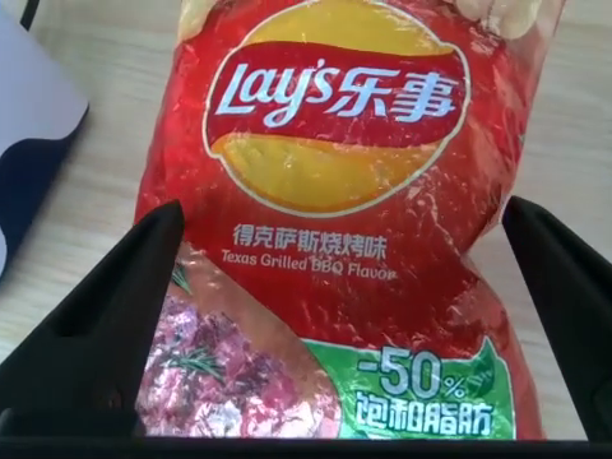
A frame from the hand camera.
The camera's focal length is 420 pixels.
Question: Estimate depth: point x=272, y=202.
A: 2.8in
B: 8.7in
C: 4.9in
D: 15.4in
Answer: C

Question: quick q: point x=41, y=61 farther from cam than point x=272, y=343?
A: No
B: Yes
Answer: B

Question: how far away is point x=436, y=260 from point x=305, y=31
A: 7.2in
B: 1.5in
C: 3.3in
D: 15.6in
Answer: C

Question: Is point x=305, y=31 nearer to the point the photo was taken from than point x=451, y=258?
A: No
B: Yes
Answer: A

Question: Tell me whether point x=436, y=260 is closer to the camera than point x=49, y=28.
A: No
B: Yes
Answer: B

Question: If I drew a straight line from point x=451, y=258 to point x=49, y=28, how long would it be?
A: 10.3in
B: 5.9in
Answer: A

